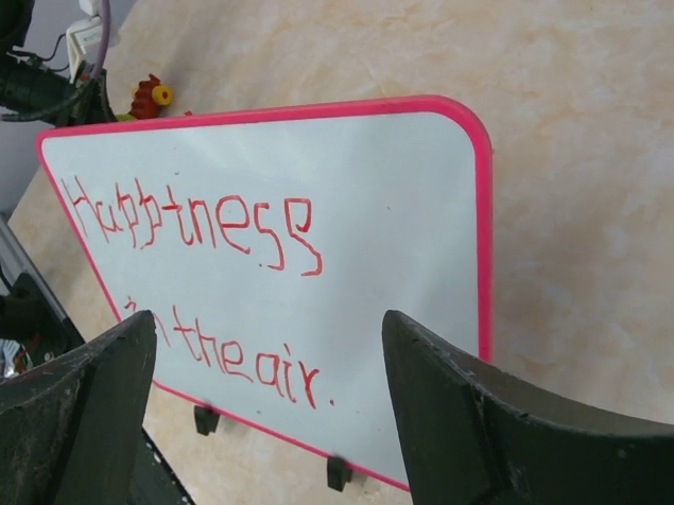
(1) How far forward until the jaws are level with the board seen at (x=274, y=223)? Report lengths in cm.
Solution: 10.9
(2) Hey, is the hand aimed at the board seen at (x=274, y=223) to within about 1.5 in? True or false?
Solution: False
